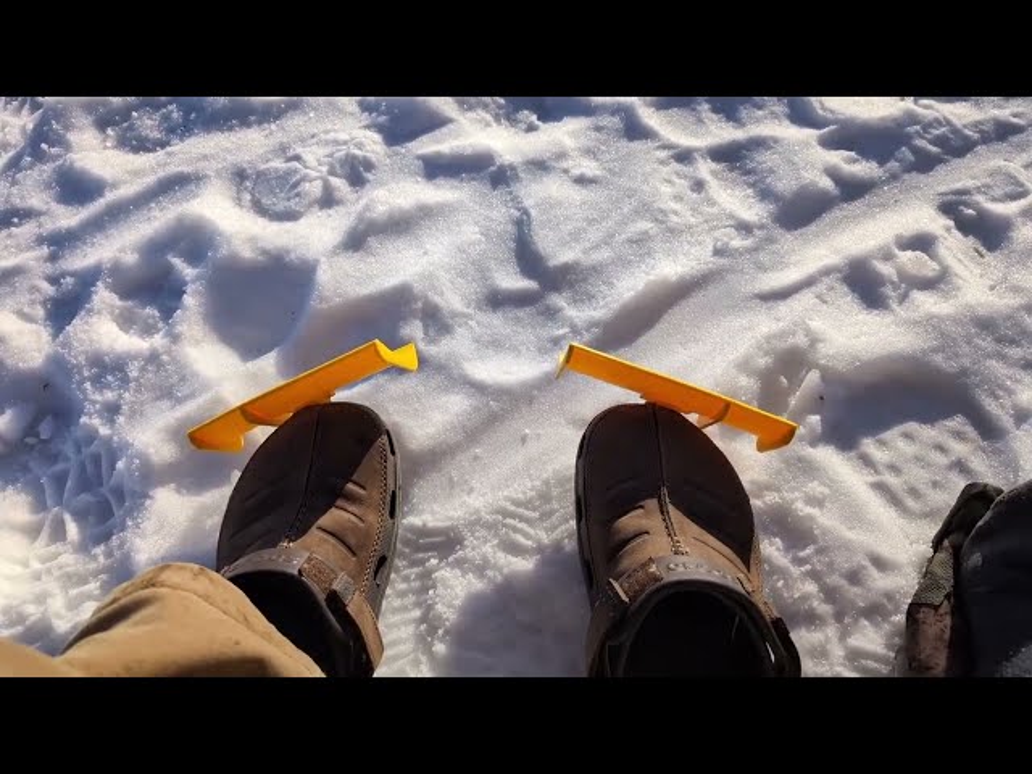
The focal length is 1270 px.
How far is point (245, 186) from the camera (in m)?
1.025
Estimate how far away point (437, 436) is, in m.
0.910
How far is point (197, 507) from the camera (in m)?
0.891
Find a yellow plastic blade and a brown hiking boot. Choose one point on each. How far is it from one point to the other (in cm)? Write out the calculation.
Yellow plastic blade: pixel (679, 395), depth: about 86.0 cm
Brown hiking boot: pixel (669, 555), depth: about 80.6 cm
Offset in the image plane: about 10.2 cm
Depth offset = 86.0 - 80.6 = 5.4 cm
Total distance = sqrt(offset in the image plane^2 + depth offset^2) = sqrt(10.2^2 + 5.4^2) = 11.5 cm
